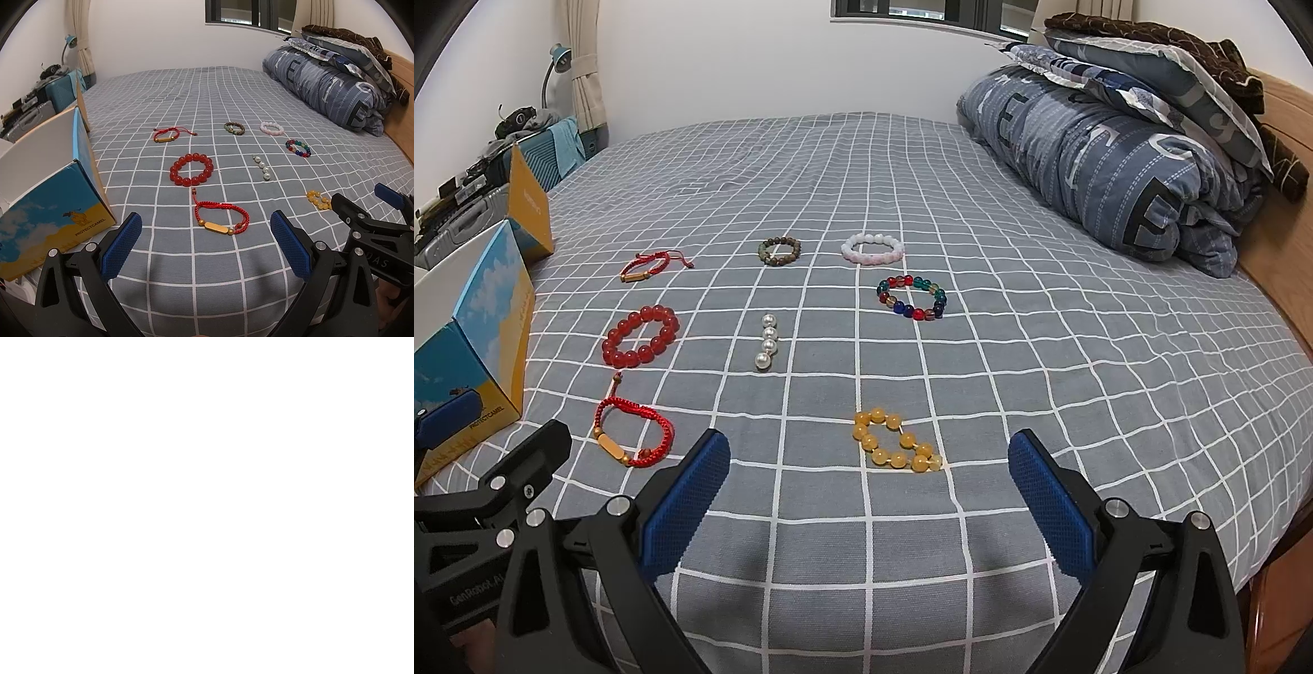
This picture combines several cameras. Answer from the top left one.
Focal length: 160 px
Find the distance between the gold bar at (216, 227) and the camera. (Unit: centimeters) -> about 18.3 cm
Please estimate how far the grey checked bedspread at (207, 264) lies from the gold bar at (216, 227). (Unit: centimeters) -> about 4.7 cm
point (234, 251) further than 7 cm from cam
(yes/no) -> yes
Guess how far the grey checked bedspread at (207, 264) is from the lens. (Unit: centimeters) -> about 15.0 cm
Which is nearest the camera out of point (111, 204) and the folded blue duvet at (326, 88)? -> point (111, 204)
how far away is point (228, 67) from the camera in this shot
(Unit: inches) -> about 40.1 in
